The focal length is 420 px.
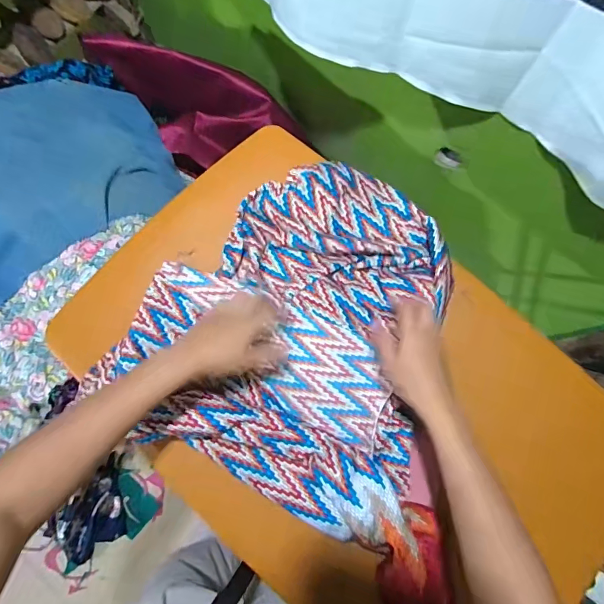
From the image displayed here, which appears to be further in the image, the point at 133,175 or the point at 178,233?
the point at 133,175

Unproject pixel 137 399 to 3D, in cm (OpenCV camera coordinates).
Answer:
(-15.6, 9.2, 39.4)

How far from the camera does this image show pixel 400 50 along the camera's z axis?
0.715 meters

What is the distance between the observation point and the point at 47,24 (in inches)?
48.32

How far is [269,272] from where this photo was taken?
0.600m

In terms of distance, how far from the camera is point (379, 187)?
633 mm

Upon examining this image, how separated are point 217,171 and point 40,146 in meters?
0.326

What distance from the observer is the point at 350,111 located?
1.090 m

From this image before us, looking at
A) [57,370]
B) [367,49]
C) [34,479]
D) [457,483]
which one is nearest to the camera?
[34,479]

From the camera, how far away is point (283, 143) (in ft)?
2.168

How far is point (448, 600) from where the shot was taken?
516 millimetres

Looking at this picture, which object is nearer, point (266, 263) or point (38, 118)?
point (266, 263)

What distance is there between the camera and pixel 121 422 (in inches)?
15.09

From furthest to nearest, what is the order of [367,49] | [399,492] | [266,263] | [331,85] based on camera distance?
[331,85]
[367,49]
[266,263]
[399,492]

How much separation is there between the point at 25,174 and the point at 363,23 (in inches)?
24.81

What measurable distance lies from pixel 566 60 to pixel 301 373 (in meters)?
0.605

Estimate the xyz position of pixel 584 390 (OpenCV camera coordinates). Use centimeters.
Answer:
(41.2, 12.9, 61.5)

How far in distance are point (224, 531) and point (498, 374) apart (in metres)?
0.893

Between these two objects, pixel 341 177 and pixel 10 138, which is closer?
pixel 341 177

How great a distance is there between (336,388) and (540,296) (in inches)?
34.37

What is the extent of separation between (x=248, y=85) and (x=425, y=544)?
1132 millimetres

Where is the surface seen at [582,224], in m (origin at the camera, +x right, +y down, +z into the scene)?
(0.606, -0.167, 0.900)

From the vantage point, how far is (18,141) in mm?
708
